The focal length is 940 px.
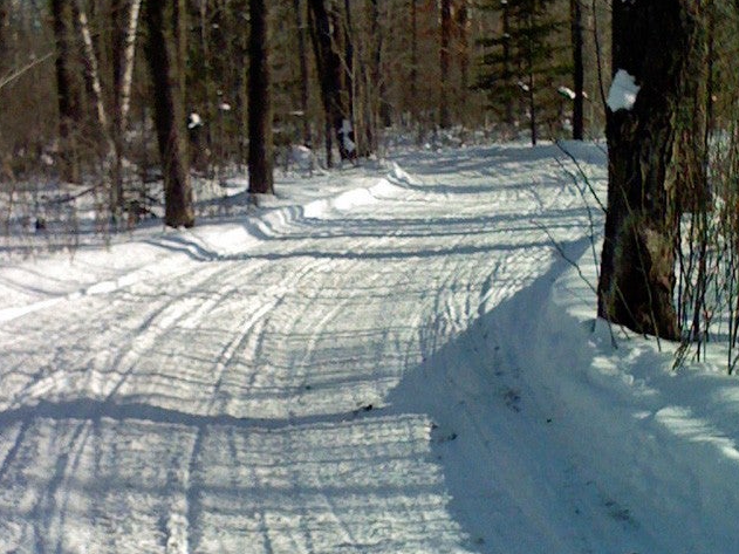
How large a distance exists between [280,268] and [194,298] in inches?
70.8

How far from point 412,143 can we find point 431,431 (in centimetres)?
3414

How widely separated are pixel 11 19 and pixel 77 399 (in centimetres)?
3156

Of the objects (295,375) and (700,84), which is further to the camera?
(295,375)

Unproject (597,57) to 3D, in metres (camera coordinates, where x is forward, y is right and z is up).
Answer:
(5.14, 1.23, 1.18)

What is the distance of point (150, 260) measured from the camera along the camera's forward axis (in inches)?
456

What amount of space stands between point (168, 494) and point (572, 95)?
29411 mm

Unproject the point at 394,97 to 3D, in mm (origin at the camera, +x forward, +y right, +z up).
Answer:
(47507, 1227, 9052)

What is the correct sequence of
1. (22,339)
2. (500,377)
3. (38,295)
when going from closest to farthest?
(500,377) → (22,339) → (38,295)

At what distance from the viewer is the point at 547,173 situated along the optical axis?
2377cm

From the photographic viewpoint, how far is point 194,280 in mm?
10708

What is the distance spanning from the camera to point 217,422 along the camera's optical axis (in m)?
5.92

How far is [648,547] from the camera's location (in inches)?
162

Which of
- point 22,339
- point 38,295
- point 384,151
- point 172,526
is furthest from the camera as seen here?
point 384,151

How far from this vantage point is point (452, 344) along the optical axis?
7.54 m

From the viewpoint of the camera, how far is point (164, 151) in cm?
1362

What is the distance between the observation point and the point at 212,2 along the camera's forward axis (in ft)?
104

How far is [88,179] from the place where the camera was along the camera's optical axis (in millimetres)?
22656

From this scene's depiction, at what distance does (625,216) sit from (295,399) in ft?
8.14

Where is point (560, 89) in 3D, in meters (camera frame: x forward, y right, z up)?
(33.13, 6.64, 6.54)

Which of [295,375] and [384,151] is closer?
[295,375]

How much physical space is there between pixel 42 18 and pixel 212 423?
24.5 meters

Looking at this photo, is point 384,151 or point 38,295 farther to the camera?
point 384,151
